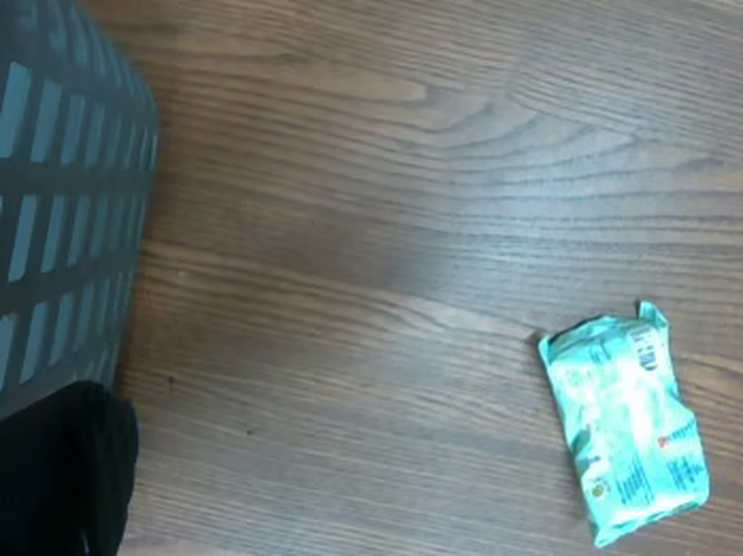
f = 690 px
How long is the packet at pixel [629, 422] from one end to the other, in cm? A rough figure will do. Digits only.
11
